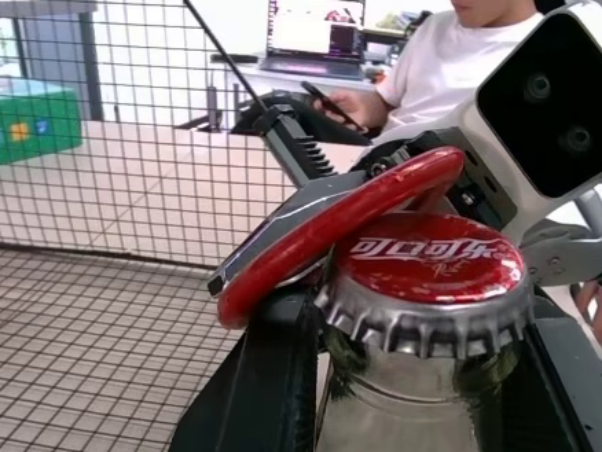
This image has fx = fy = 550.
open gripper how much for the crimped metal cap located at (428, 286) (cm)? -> 2.7 cm
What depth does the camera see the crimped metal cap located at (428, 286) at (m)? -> 0.067 m
